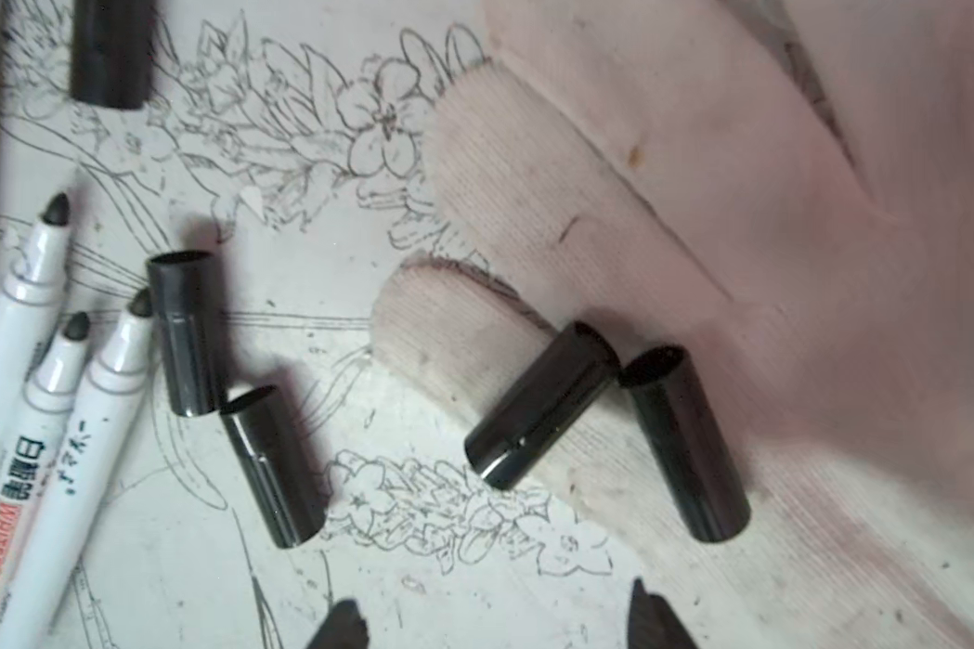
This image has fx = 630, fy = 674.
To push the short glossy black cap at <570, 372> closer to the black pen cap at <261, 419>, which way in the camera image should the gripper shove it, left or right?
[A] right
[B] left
B
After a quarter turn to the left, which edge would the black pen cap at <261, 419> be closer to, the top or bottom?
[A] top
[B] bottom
B
